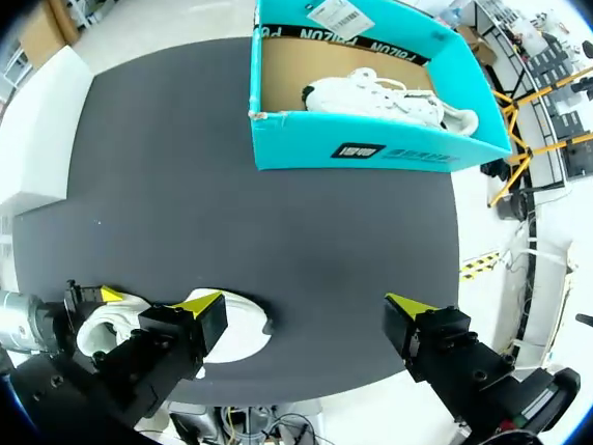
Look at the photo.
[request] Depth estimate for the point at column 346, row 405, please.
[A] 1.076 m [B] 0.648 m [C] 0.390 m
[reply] [A]
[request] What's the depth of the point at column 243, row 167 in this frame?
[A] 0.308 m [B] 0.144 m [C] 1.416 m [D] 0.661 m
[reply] [A]
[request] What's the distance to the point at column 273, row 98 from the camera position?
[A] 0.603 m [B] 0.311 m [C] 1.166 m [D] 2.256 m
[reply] [B]
